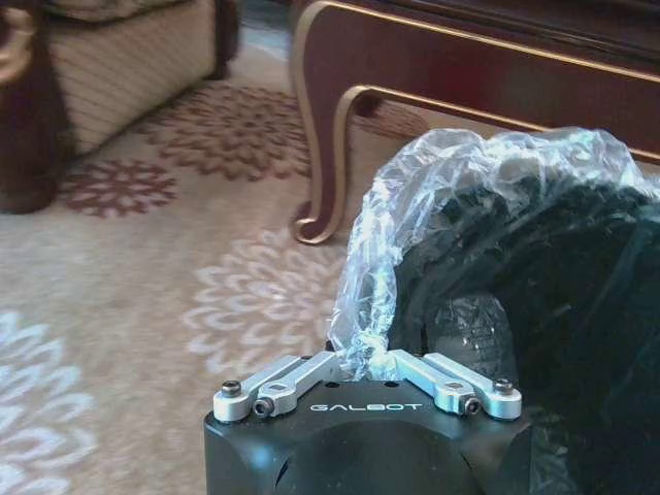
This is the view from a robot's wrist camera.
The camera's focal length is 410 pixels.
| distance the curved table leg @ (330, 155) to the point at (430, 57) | 0.212 metres |
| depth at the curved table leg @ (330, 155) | 0.670 metres |
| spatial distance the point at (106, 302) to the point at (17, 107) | 0.333 metres |
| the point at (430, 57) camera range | 0.542 metres |
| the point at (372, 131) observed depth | 1.252 metres |
